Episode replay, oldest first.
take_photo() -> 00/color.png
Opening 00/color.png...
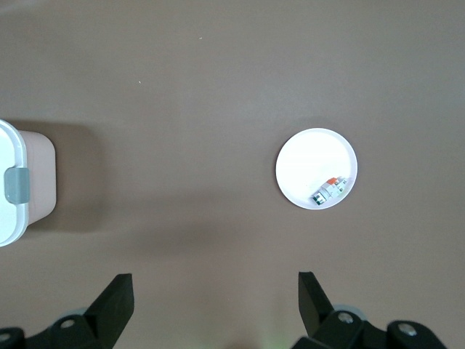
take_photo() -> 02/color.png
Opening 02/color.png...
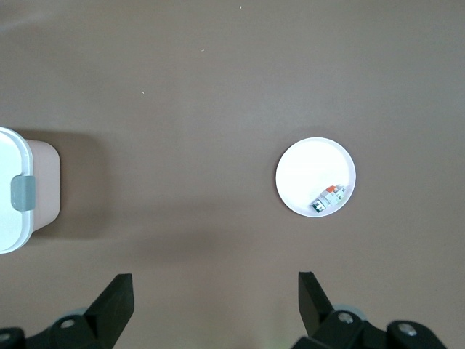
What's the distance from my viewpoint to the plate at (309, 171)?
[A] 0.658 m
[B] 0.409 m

[A]

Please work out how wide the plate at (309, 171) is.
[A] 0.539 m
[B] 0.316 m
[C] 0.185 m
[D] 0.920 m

[C]

